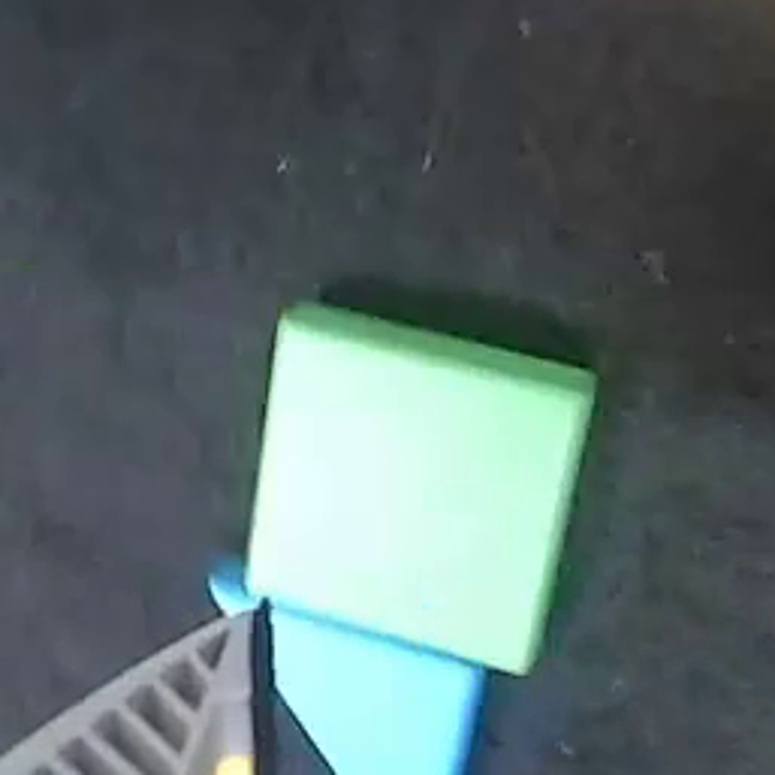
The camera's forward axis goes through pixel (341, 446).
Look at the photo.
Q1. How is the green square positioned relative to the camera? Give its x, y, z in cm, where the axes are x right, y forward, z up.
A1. [0.9, 15.4, 0.0]

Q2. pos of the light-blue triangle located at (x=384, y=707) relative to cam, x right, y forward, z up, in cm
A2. [0.5, 16.7, -3.2]

